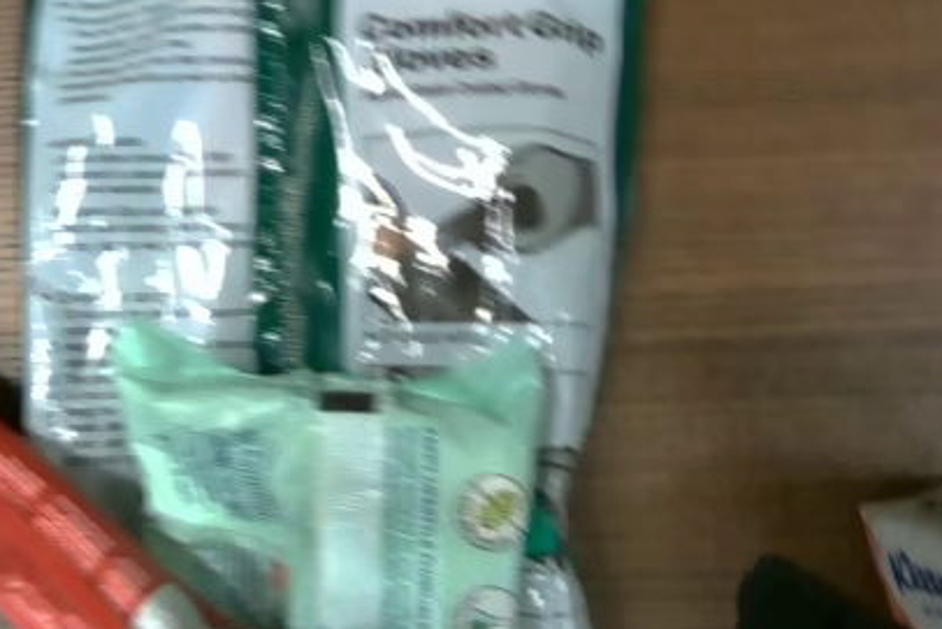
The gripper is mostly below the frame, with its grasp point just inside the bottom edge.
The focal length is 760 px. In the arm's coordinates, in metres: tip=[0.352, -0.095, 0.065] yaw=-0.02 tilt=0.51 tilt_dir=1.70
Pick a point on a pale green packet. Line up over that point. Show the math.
Pale green packet: at (351, 476)
Where the gripper would land: (376, 545)
Offset right in the picture ≈ -0.004 m
Offset up in the picture ≈ 0.011 m
Picture right, in the arm's axes = (cos(yaw), sin(yaw)) = (cos(-0.02), sin(-0.02)) = (1.000, -0.020)
Picture up, in the arm's axes = (-sin(yaw), cos(yaw)) = (0.020, 1.000)
Move = offset right * picture right + offset up * picture up = -0.004 * (1.000, -0.020) + 0.011 * (0.020, 1.000) = (-0.004, 0.011) m
New position = tip + move = (0.352, -0.095) + (-0.004, 0.011) = (0.348, -0.084) m
Length of the move = sqrt((-0.004)^2 + 0.011^2) = 0.012 m
Lined up before moving (within 0.02 m)? 0.012 < 0.02, so yes
